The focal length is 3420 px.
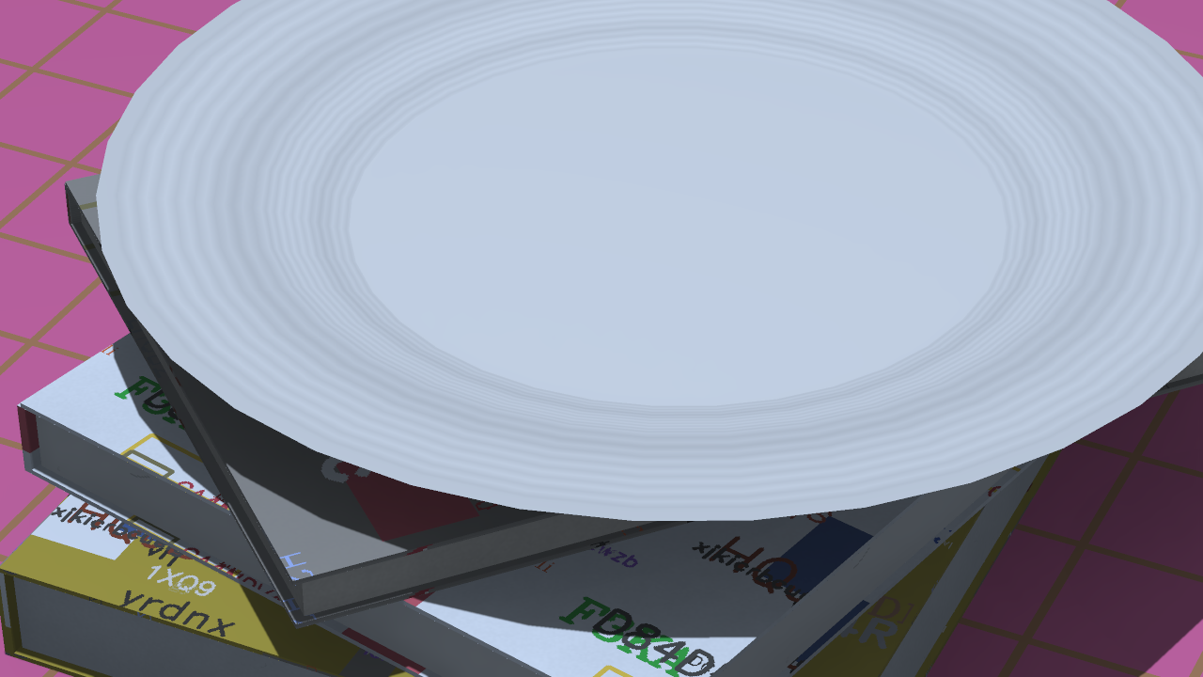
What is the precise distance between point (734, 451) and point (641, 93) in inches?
5.14

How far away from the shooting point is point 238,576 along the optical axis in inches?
23.84

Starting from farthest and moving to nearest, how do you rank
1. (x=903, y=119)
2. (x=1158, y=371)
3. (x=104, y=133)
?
(x=104, y=133) > (x=903, y=119) > (x=1158, y=371)

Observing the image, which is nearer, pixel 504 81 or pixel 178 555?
pixel 178 555

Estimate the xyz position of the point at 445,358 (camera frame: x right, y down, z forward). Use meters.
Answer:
(-0.028, 0.004, 0.608)

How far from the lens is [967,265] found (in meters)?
0.634

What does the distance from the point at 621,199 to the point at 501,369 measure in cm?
6.0

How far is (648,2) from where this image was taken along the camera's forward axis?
0.707m

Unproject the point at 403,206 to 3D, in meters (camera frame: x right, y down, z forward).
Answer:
(-0.038, -0.025, 0.651)

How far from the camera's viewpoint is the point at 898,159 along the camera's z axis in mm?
664

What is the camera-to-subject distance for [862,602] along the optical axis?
599 mm

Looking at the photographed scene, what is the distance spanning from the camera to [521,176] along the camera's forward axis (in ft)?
2.164

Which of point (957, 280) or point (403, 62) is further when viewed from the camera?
point (403, 62)

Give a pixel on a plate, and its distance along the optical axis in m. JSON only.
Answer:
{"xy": [668, 240], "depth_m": 0.641}

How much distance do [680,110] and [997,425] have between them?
129mm

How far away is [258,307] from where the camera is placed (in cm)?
61.0

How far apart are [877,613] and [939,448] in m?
0.040

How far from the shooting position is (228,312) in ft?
1.991
